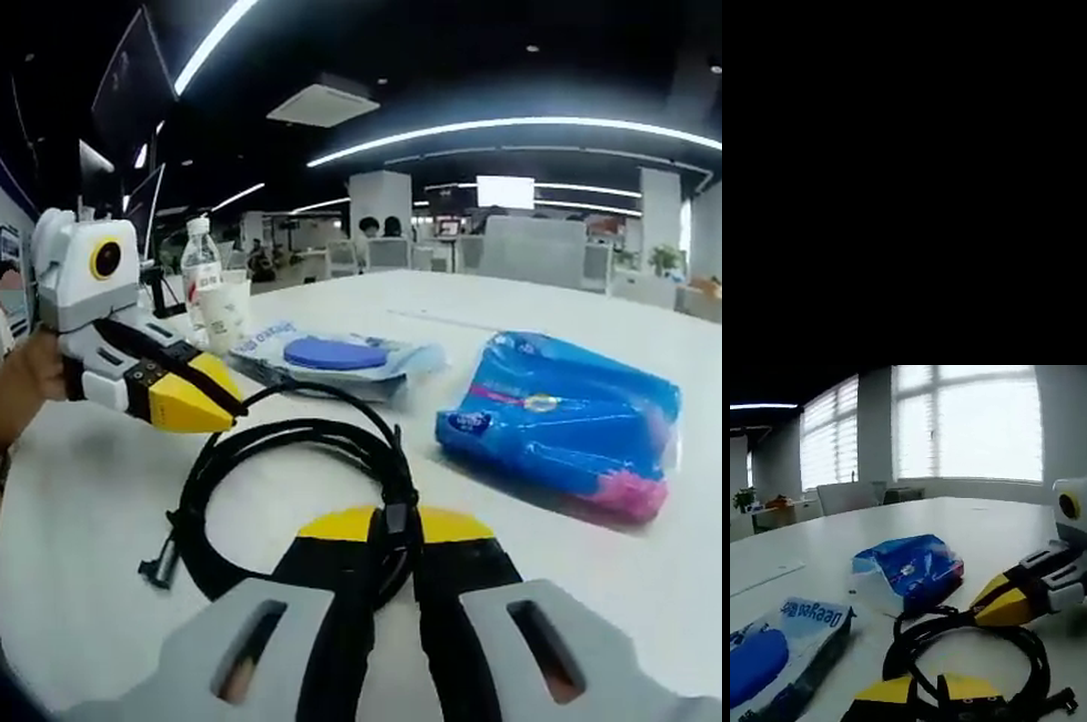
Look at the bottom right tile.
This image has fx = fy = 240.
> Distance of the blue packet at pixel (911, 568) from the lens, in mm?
Roughly 275 mm.
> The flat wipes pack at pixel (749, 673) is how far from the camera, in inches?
About 5.0 in from the camera.
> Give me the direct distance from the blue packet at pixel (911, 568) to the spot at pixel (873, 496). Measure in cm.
approx 166.8 cm
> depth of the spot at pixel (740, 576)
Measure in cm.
I'd say 38.0 cm.
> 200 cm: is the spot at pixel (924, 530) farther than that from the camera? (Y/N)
N
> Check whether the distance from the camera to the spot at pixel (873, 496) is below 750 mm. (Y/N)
N
